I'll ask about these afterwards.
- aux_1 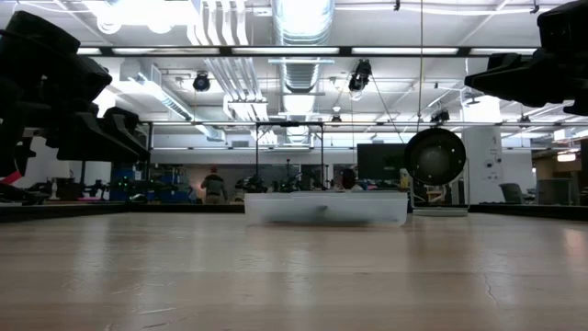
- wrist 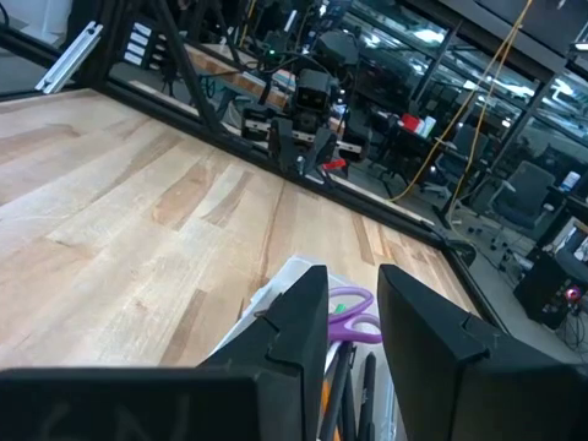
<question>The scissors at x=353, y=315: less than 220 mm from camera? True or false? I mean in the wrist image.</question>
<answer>false</answer>
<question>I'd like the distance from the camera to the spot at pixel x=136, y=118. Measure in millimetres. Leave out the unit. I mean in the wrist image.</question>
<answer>693</answer>
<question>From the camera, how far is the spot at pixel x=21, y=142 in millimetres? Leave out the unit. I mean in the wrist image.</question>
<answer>461</answer>
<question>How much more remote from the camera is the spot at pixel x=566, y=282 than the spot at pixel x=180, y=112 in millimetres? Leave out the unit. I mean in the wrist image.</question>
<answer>2115</answer>
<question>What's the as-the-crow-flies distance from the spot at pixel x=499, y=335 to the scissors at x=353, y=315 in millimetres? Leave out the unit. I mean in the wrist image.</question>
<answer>334</answer>
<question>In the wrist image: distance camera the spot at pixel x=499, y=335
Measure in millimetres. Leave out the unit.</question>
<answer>63</answer>
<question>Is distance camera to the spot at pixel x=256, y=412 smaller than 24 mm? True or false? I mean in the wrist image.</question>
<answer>false</answer>
